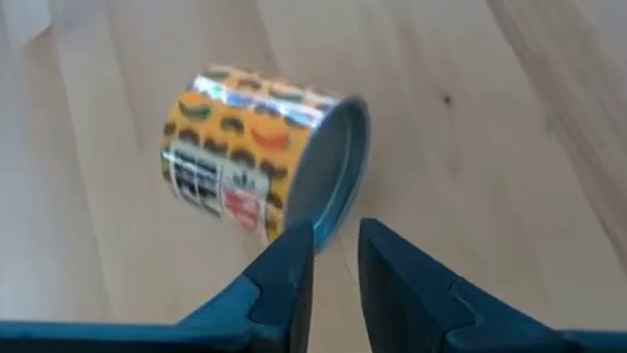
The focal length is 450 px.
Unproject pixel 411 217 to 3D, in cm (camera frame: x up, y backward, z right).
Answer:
(-1.7, -18.7, 4.0)

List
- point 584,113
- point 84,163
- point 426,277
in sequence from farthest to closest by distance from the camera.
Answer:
point 84,163
point 584,113
point 426,277

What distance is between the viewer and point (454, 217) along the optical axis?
0.180 metres

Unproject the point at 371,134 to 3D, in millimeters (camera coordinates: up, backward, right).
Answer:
(18, -195, 25)

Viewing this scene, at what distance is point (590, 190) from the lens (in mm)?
163

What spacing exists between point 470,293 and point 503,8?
0.146 metres

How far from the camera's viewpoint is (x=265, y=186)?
14.3 cm

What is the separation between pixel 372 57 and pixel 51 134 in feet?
0.692

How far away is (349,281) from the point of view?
0.640ft

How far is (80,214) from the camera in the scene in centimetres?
26.1

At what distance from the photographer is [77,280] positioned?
0.846ft

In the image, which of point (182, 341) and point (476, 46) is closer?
point (182, 341)

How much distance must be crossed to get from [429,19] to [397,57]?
20 mm

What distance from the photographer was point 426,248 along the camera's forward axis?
0.183m

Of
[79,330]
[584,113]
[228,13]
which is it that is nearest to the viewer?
[79,330]

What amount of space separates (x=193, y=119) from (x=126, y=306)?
14.0 centimetres

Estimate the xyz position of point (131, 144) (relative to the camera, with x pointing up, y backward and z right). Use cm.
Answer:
(1.9, -24.9, -10.4)

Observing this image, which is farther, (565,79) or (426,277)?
(565,79)

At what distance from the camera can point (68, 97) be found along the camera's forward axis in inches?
10.73

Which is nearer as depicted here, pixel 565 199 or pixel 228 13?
pixel 565 199

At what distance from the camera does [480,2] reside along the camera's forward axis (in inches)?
7.16

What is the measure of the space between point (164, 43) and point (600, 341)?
25.0 cm

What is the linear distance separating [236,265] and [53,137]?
0.157 metres
